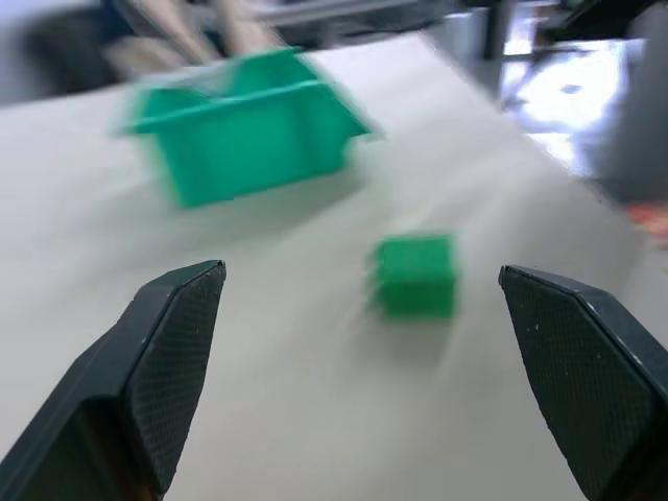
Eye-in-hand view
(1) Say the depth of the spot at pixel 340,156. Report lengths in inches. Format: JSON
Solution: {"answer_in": 12.4}
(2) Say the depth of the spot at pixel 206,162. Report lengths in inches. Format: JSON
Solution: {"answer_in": 12.0}
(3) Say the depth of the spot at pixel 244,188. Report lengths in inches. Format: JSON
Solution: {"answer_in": 12.7}
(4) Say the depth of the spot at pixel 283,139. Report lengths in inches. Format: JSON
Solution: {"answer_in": 11.8}
